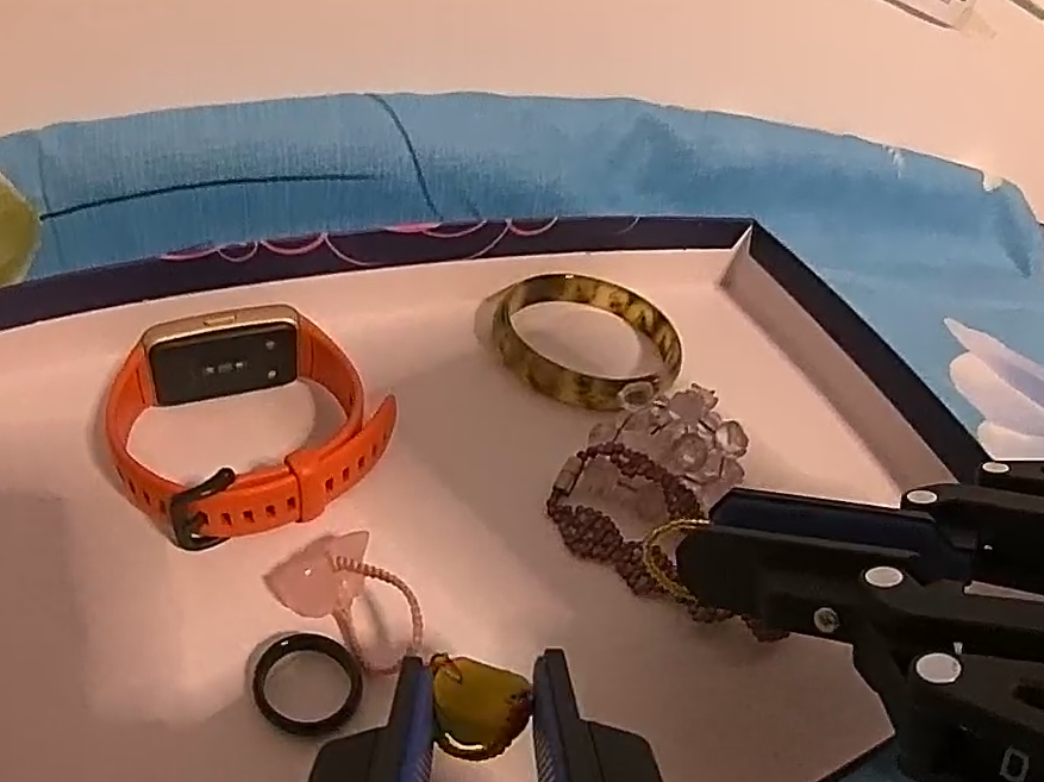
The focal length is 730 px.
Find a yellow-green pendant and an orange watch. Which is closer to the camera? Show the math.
Yellow-green pendant: pixel (481, 707), depth ≈ 12.0 cm
Orange watch: pixel (249, 346), depth ≈ 18.6 cm
Depths: 12.0 < 18.6
Closer to the camera: yellow-green pendant
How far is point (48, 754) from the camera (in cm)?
12.3
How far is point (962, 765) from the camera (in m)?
0.085
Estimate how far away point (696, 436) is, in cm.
19.3
